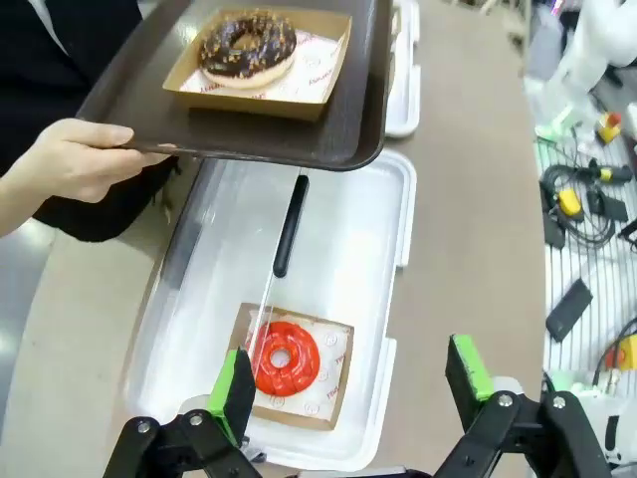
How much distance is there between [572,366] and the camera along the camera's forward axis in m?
0.573

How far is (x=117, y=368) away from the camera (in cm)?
121.9

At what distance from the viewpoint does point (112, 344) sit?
4.156 ft

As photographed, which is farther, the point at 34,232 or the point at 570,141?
the point at 34,232

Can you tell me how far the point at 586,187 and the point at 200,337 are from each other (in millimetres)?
931

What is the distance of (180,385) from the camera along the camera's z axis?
1.384ft

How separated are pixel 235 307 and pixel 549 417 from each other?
0.427 metres

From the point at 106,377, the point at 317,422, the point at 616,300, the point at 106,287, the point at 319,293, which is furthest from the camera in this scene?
the point at 106,287

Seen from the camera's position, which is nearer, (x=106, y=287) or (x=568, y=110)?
(x=568, y=110)

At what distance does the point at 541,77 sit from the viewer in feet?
5.429

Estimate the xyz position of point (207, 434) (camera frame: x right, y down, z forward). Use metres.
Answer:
(-0.030, 0.052, 0.086)

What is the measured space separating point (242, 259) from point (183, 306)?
0.104 metres

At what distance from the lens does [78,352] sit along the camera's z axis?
48.91 inches

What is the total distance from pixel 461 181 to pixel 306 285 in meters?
0.306

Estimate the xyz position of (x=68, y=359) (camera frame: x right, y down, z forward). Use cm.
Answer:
(-106.4, 49.8, 122.5)

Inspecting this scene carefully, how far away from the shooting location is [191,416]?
0.093 meters

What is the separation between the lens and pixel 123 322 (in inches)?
51.35

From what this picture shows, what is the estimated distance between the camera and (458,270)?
1.635 ft

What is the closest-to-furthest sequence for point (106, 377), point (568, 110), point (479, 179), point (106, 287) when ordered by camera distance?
point (479, 179) → point (568, 110) → point (106, 377) → point (106, 287)

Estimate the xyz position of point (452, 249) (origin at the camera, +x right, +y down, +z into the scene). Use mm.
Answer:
(200, 9, 510)

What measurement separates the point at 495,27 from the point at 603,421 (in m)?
0.920

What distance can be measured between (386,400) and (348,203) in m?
0.279

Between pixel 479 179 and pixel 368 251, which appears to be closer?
pixel 368 251
